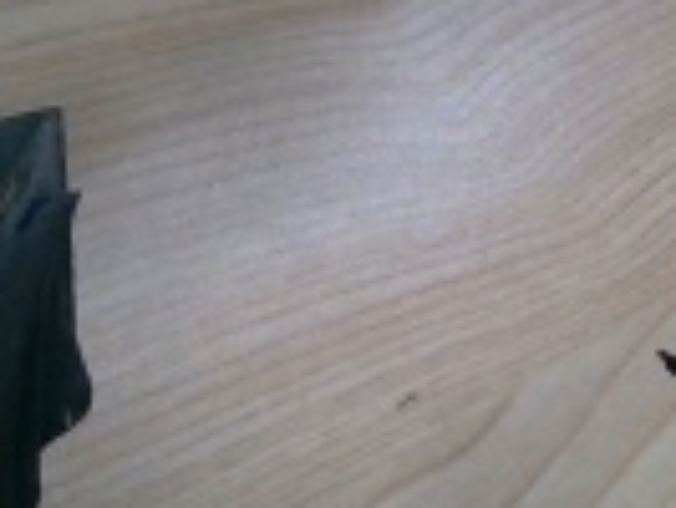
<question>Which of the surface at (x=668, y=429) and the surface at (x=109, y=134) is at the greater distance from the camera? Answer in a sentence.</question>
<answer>It's the surface at (x=668, y=429).</answer>
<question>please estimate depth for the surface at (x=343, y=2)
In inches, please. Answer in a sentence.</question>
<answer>I'd say 6.8 inches.</answer>
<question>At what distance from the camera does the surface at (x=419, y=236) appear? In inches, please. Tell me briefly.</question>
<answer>Roughly 6.6 inches.</answer>
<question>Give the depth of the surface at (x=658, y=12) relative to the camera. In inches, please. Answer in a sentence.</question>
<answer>It's 7.9 inches away.</answer>
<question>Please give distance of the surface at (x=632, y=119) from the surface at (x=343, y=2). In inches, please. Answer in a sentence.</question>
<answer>I'd say 2.2 inches.</answer>
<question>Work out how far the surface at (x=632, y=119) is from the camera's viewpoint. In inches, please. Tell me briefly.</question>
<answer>Estimated at 7.5 inches.</answer>
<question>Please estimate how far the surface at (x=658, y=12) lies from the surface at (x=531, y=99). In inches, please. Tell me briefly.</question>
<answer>Estimated: 1.4 inches.</answer>
